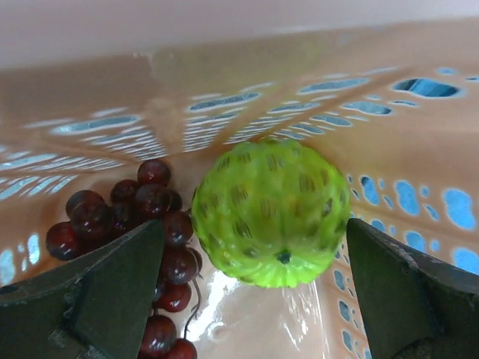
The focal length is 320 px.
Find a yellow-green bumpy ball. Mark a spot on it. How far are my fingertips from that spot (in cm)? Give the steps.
Where the fingertips would meet: at (253, 226), depth ≈ 14.9 cm
Yellow-green bumpy ball: at (271, 210), depth ≈ 12.5 cm
Ahead = object depth - fingertip depth = 12.5 - 14.9 = -2.4 cm
Right of the fingertips ≈ 0.7 cm
Down from the fingertips ≈ -1.0 cm
Straight-line distance = √(ahead² + right² + down²) = √((-2.4)² + 0.7² + (-1.0)²) = 2.7 cm
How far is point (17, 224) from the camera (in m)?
0.137
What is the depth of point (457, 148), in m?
0.110
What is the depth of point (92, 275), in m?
0.086
